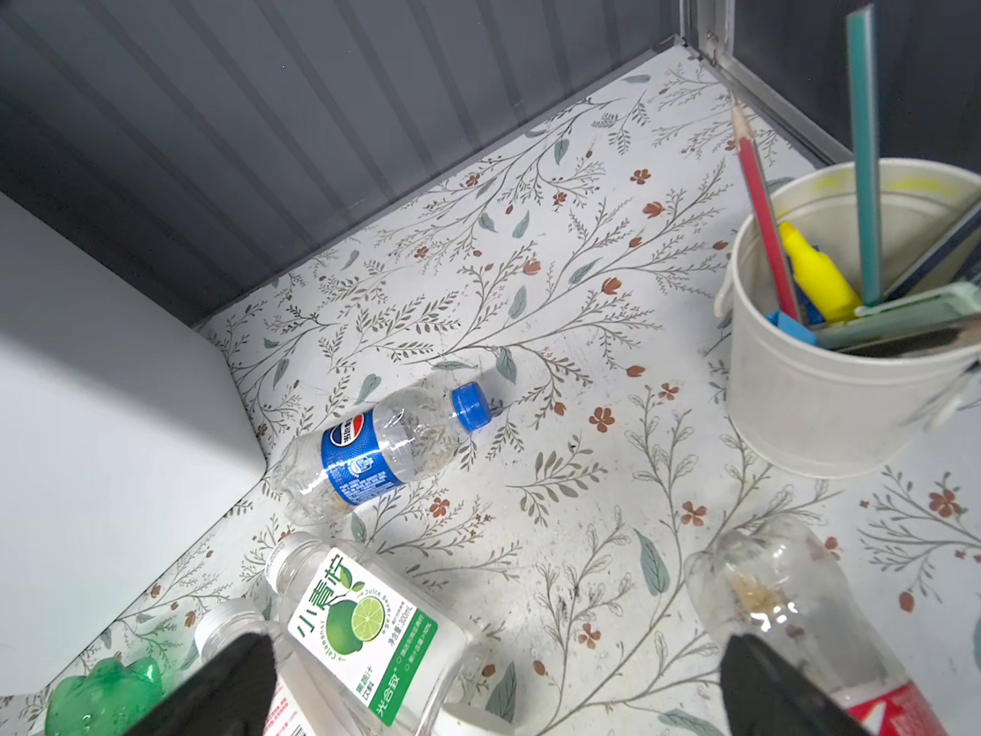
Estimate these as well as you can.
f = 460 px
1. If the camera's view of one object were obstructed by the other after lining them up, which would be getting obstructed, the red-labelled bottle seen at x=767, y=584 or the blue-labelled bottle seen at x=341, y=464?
the blue-labelled bottle
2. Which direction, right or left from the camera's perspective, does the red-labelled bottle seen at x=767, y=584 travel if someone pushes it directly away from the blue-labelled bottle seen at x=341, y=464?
right
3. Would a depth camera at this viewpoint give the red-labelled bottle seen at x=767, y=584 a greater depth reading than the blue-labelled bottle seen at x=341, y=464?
no
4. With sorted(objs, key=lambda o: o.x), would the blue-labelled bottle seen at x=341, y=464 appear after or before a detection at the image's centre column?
before
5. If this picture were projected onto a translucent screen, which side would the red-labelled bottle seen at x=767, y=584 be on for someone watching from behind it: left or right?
left
